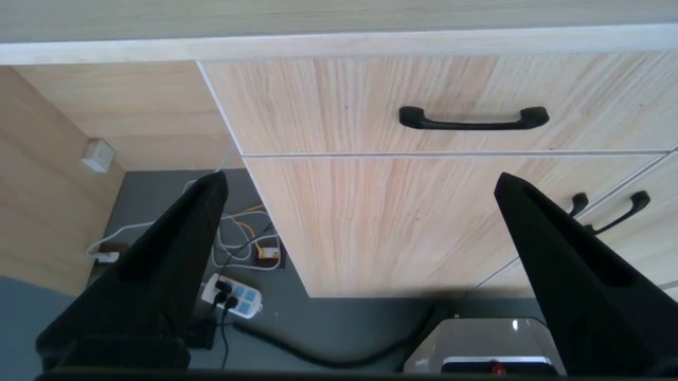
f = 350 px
Operator: What's the distance to pixel (552,168) from the camera position in inches? A rough figure will do.
Robot: 15 inches
Operator: What's the distance to pixel (295,82) from the camera position in inches? A rough figure will do.
Robot: 11 inches
Operator: What's the distance to pixel (614,126) from the camera position in inches? A rough figure will do.
Robot: 13 inches
Operator: What's the distance to pixel (523,64) from the camera position in inches? A rough figure will do.
Robot: 10 inches
Operator: What's the distance to pixel (311,349) from the camera position in inches? A rough figure will do.
Robot: 38 inches
